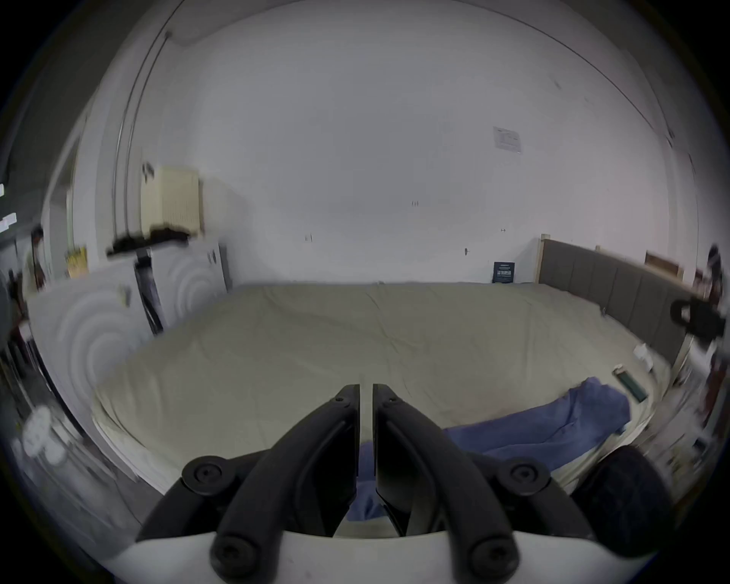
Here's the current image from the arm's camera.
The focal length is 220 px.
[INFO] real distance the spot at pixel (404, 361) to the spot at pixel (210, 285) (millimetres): 1196
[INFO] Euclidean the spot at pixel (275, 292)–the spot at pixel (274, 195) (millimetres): 640
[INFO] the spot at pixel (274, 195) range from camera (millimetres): 1196
